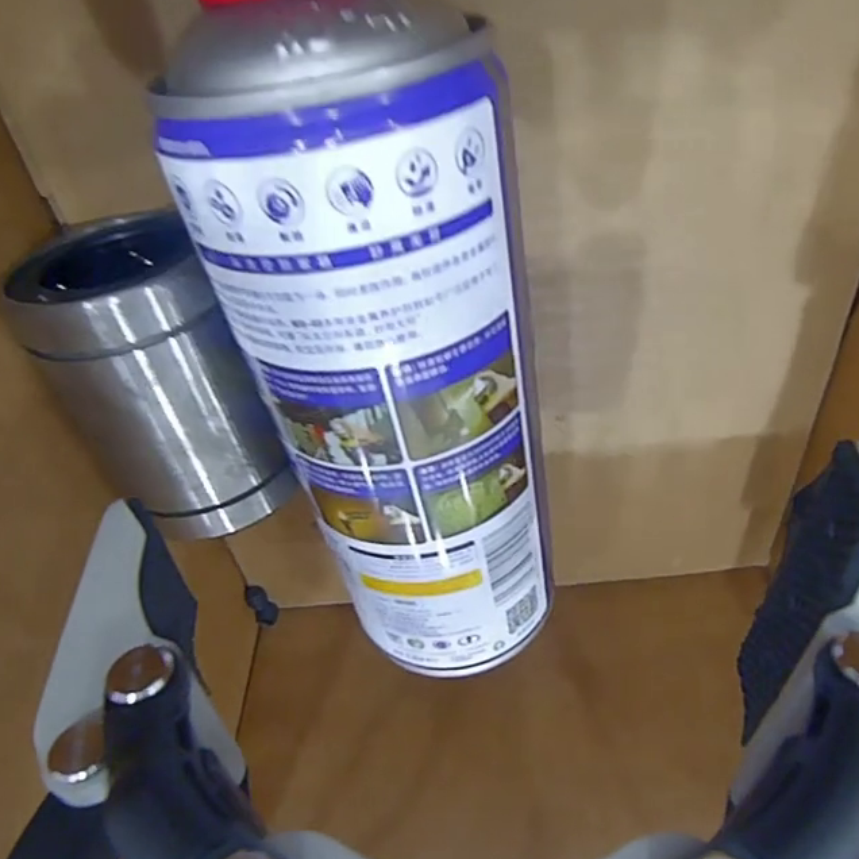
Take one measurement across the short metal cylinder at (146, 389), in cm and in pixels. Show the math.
Physical size ≈ 8.1 cm
Endpoints: (73, 230), (215, 537)
Apparent size = √((215 − 73)² + (537 − 230)²) = 338 px
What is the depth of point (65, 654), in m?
0.091
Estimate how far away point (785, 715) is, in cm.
7.9
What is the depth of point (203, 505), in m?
0.161
